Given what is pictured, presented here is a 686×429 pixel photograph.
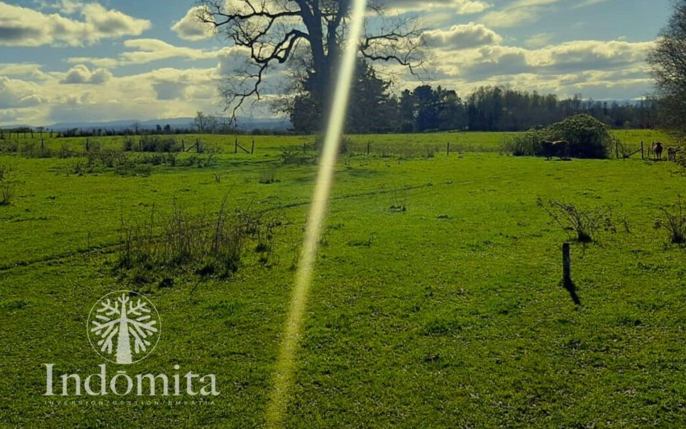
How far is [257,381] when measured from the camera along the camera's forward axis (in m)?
6.22

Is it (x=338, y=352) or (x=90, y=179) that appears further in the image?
(x=90, y=179)

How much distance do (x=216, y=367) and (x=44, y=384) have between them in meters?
2.02

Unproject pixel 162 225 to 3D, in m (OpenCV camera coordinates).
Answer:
(-5.27, 0.33, 14.76)

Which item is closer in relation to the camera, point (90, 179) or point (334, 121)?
point (90, 179)

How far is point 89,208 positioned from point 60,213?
3.98 ft

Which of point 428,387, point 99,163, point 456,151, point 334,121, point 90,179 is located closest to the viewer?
point 428,387

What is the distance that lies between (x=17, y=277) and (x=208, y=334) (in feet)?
17.3

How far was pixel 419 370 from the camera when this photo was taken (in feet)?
21.4

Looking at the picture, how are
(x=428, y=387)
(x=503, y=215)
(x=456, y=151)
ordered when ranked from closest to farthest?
(x=428, y=387), (x=503, y=215), (x=456, y=151)

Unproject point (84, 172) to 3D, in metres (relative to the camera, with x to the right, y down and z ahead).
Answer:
(-15.06, -2.42, 29.45)

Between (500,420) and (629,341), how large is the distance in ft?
10.0

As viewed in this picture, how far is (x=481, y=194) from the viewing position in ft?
74.7

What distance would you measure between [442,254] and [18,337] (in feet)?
28.8

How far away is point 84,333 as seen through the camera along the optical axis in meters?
7.52

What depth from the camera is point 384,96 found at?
41428mm

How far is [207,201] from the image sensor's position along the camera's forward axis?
19.9 meters

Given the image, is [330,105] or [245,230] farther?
[330,105]

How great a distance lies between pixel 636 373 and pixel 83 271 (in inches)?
397

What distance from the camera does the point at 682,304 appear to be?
339 inches

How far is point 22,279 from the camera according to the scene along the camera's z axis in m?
10.1

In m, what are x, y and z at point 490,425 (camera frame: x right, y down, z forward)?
(1.55, 2.22, 5.35)

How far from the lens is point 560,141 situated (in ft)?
146
